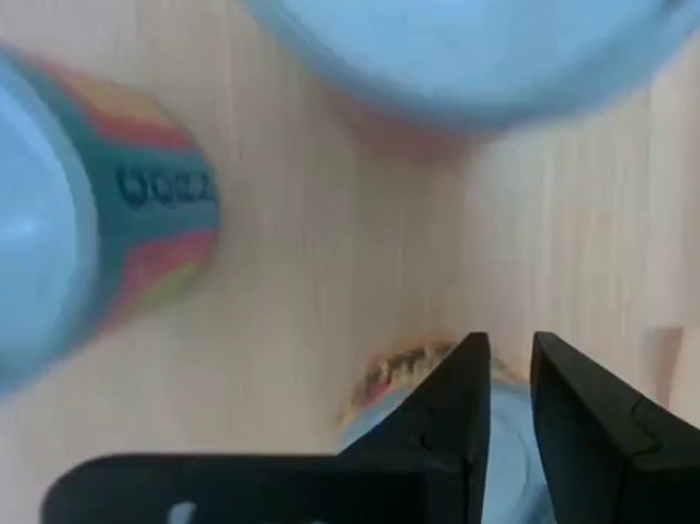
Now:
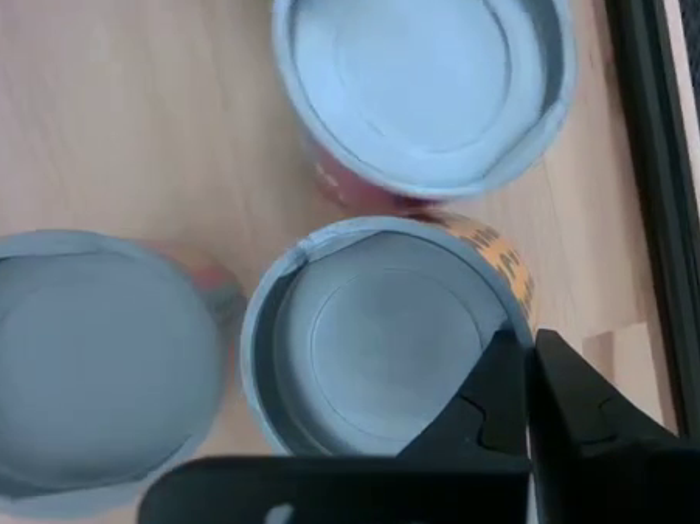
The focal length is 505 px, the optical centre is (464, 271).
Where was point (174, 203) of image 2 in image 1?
[169, 56]
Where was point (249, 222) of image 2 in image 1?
[258, 99]
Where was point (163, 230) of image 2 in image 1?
[150, 87]
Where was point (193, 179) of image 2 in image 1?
[197, 28]
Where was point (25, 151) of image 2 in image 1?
out of view
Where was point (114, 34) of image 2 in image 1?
out of view
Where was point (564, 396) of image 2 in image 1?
on the gripper
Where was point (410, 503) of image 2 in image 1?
on the gripper
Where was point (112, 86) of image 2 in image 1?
out of view
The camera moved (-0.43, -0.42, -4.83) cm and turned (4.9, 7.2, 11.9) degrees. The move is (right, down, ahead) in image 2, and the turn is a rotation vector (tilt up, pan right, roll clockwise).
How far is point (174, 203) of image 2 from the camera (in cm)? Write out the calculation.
In image 1: (169, 56)
Lens distortion: small
With the camera's turn undone = (169, 56) rotated by (-4.9, -7.2, -11.9) degrees = (50, 163)
Disparity in x = 50 − 174 = -124 px
Pixels from centre = 50 − 464 = -414 px
Depth = (focal length × move right − pixels from centre × move ahead) ÷ disparity = (505 × (-0.43) − (-414) × (-4.83)) ÷ (-124) = (-217.15 − 1999.62) ÷ (-124) = -2216.77 ÷ (-124) = 17.9 cm
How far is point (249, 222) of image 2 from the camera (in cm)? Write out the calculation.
In image 1: (258, 99)
Lens distortion: small
With the camera's turn undone = (258, 99) rotated by (-4.9, -7.2, -11.9) degrees = (157, 190)
Disparity in x = 157 − 249 = -92 px
Pixels from centre = 157 − 464 = -307 px
Depth = (focal length × move right − pixels from centre × move ahead) ÷ disparity = (505 × (-0.43) − (-307) × (-4.83)) ÷ (-92) = (-217.15 − 1482.81) ÷ (-92) = -1699.96 ÷ (-92) = 18.5 cm
